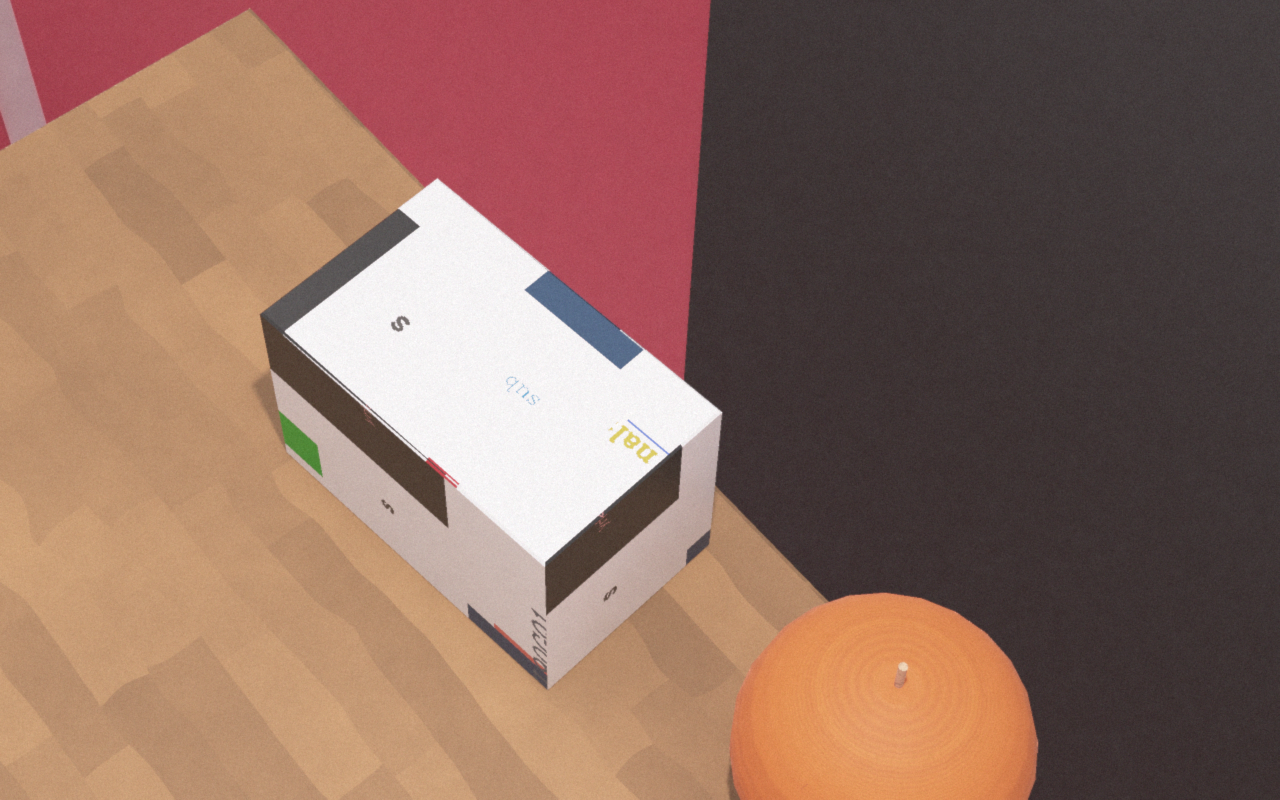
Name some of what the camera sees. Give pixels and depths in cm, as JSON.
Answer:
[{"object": "box", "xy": [494, 429], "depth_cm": 65.6}]

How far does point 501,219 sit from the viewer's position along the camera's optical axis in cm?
171.3

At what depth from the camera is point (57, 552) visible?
0.720 meters

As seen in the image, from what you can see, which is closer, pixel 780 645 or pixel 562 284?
pixel 780 645

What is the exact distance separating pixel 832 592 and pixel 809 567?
0.064 feet

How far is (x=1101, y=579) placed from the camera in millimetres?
1075

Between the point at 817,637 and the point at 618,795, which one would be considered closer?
the point at 817,637

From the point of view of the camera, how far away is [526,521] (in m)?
0.641

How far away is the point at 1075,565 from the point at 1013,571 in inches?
2.23

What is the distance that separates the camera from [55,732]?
0.688m

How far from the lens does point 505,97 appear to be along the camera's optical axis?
69.84 inches

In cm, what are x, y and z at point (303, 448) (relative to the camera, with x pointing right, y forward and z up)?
(-10.3, 72.5, -1.5)

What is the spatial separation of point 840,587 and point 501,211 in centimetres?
51.2

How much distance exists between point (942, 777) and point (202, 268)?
12.21 inches

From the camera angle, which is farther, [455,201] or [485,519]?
[455,201]

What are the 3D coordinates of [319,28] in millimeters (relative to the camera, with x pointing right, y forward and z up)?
(-243, 1806, 282)

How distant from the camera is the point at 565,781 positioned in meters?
0.683

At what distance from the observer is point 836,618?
636 mm
